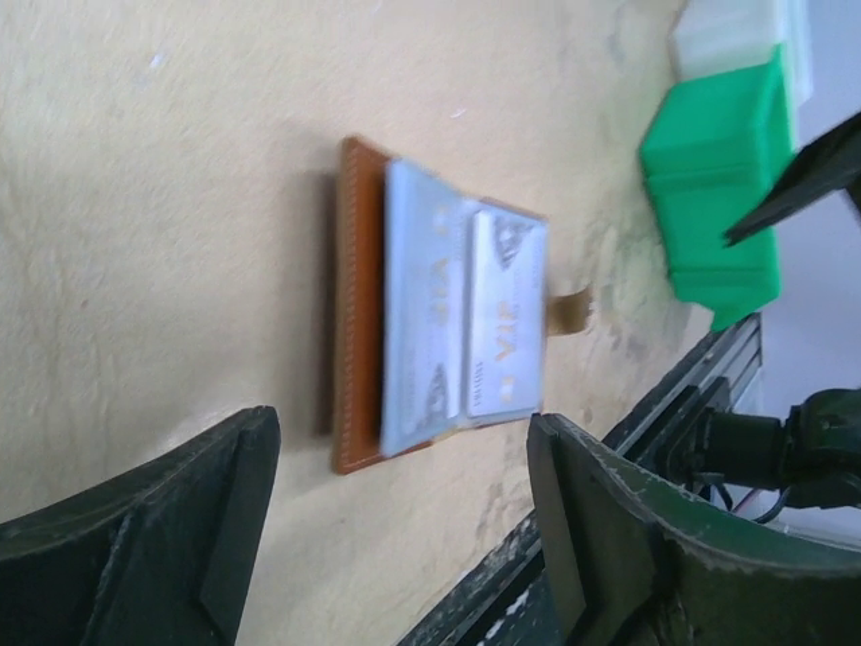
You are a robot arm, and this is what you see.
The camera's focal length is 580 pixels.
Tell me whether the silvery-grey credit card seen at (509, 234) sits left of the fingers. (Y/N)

N

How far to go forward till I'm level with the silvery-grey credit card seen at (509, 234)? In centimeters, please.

about 12.4cm

